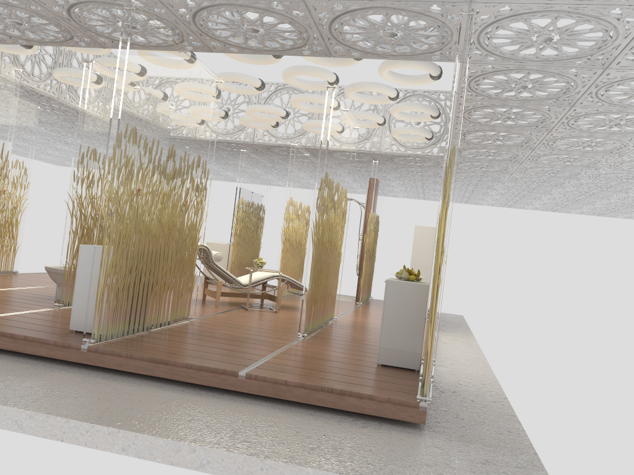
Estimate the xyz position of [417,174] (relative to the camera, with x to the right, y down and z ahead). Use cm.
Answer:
(221, -139, 1204)

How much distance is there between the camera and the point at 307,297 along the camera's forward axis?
5.64 m

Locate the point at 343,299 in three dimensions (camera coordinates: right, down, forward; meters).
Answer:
(0.52, 1.22, 10.78)

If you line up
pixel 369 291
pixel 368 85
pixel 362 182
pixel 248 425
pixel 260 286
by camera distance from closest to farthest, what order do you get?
pixel 248 425, pixel 368 85, pixel 369 291, pixel 260 286, pixel 362 182

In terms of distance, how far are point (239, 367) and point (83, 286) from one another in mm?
1565

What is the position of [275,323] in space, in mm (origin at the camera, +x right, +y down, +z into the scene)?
(-479, 998, 6393)

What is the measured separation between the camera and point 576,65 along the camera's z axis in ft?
15.9

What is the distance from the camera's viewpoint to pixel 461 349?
714 cm

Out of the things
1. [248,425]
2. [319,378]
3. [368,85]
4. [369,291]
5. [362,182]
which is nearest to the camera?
[248,425]

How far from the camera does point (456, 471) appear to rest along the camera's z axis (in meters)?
2.90

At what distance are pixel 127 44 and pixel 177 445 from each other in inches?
116

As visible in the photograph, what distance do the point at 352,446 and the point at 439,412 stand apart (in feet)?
3.77

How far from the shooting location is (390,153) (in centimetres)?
1008

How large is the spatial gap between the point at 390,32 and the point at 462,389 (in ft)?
10.3

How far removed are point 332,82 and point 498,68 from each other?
2.29m

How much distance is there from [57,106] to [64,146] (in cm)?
552

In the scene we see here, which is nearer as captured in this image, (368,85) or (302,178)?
(368,85)

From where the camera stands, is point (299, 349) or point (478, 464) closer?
point (478, 464)

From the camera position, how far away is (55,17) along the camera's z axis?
16.9 feet

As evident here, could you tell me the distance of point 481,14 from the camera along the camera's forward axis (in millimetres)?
4083

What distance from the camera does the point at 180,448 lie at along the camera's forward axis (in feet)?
9.42

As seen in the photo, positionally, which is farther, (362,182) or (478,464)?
(362,182)

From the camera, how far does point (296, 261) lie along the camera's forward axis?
9929 mm
